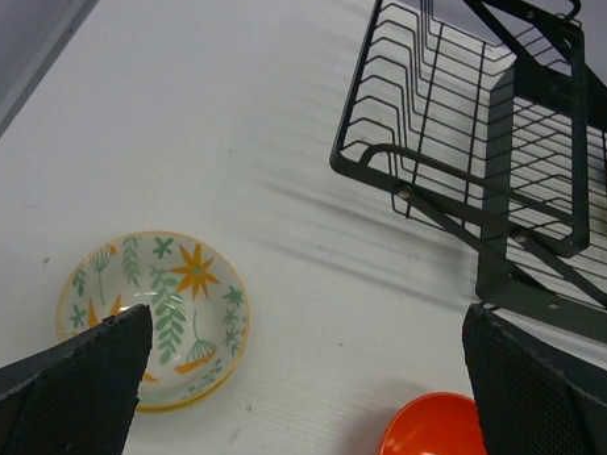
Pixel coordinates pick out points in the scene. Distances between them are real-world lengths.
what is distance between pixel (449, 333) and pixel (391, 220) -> About 12.0 cm.
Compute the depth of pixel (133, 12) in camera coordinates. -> Roughly 53.5 cm.
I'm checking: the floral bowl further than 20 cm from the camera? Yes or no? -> Yes
